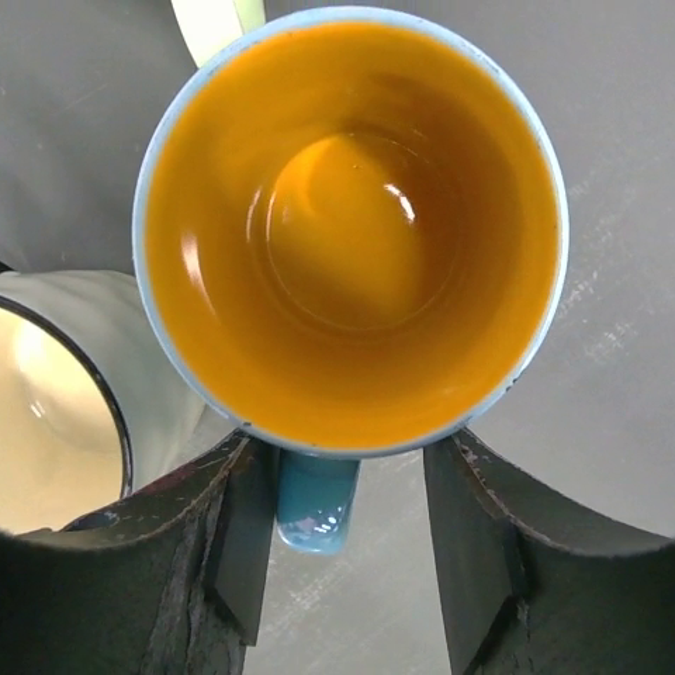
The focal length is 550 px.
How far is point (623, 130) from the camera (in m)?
0.208
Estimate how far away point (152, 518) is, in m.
0.076
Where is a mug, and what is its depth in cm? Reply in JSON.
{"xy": [349, 207], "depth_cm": 14.2}
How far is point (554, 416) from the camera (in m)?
0.232
